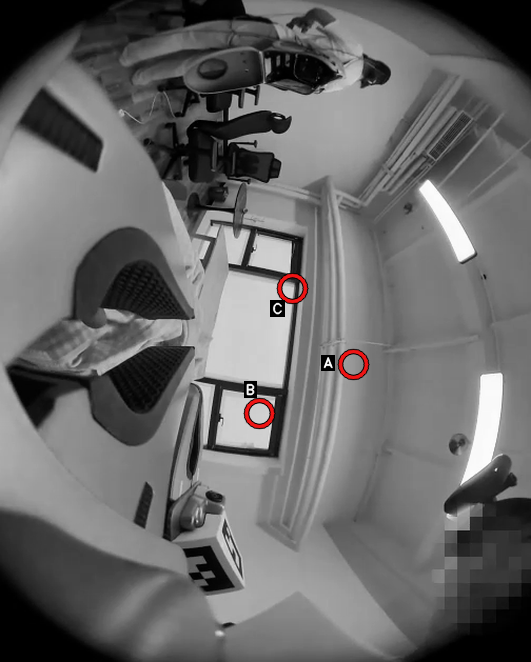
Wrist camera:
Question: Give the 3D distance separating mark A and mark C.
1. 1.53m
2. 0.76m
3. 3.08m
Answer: 1

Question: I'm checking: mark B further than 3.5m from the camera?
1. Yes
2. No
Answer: 2

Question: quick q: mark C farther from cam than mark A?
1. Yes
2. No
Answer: 1

